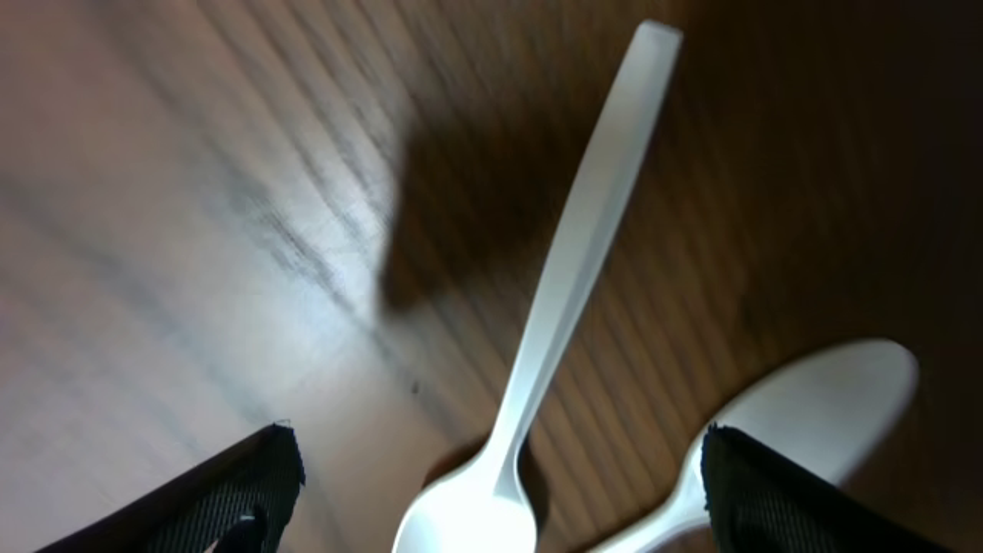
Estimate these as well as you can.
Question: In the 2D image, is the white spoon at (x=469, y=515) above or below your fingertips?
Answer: Below.

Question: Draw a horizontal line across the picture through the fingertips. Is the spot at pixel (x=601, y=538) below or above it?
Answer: Below.

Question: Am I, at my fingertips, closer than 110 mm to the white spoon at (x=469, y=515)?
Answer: Yes.

